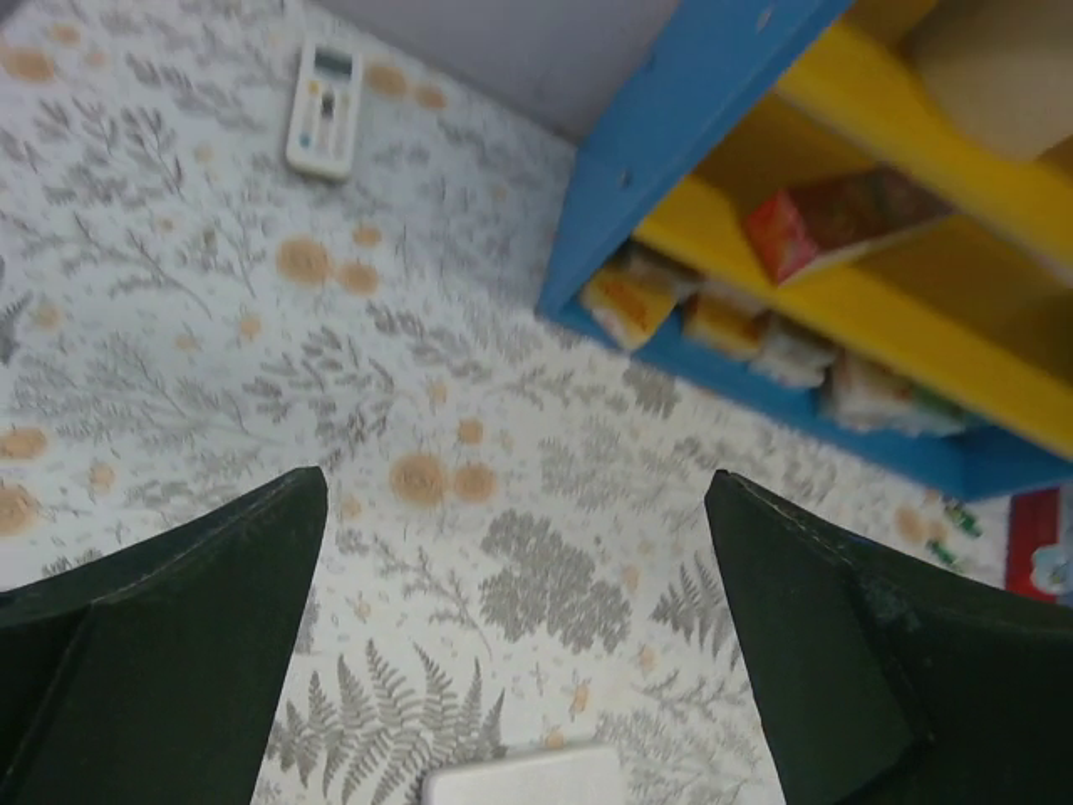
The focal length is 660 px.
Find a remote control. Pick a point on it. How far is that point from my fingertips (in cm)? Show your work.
Where the fingertips would meet: at (517, 488), depth ≈ 14.9 cm
Remote control: at (322, 135), depth ≈ 50.1 cm
Ahead = object depth - fingertip depth = 50.1 - 14.9 = 35.2 cm
Right of the fingertips ≈ -15.2 cm
Down from the fingertips ≈ -22.7 cm
Total distance = √(ahead² + right² + down²) = √(35.2² + (-15.2)² + (-22.7)²) = 44.6 cm
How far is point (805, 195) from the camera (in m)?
0.44
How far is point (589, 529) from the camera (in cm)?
50.3
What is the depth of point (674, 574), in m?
0.52
